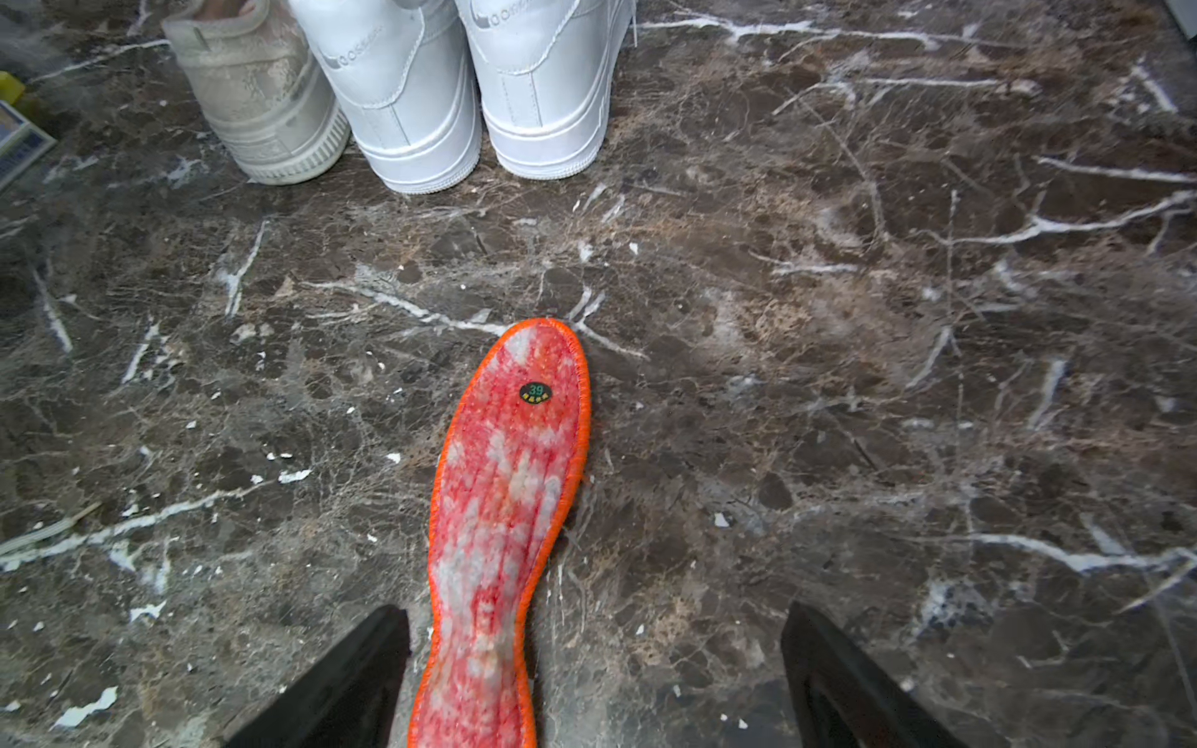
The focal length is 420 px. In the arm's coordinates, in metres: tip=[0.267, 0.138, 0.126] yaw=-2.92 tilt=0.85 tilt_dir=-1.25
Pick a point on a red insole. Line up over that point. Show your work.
Red insole: pixel (511, 492)
Spot straight below the gripper: (622, 594)
Offset right in the image ≈ -0.052 m
Offset up in the image ≈ 0.042 m
Image right, in the arm's axes = (cos(yaw), sin(yaw)) = (cos(-2.92), sin(-2.92)) = (-0.976, -0.220)
Image up, in the arm's axes = (-sin(yaw), cos(yaw)) = (0.220, -0.976)
Move = offset right * image right + offset up * image up = -0.052 * (-0.976, -0.220) + 0.042 * (0.220, -0.976) = (0.060, -0.030) m
New position = tip + move = (0.267, 0.138) + (0.060, -0.030) = (0.327, 0.108) m
Length of the move = sqrt(0.060^2 + (-0.030)^2) = 0.067 m
Lined up before the move (within 0.02 m)? 0.067 >= 0.02, so no
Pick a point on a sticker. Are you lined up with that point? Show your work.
Sticker: pixel (536, 392)
Spot straight below the gripper: (622, 594)
Offset right in the image ≈ -0.044 m
Offset up in the image ≈ 0.094 m
Image right, in the arm's axes = (cos(yaw), sin(yaw)) = (cos(-2.92), sin(-2.92)) = (-0.976, -0.220)
Image up, in the arm's axes = (-sin(yaw), cos(yaw)) = (0.220, -0.976)
Move = offset right * image right + offset up * image up = -0.044 * (-0.976, -0.220) + 0.094 * (0.220, -0.976) = (0.064, -0.082) m
New position = tip + move = (0.267, 0.138) + (0.064, -0.082) = (0.331, 0.056) m
Length of the move = sqrt(0.064^2 + (-0.082)^2) = 0.104 m
Lined up (within 0.02 m)? 0.104 >= 0.02, so no
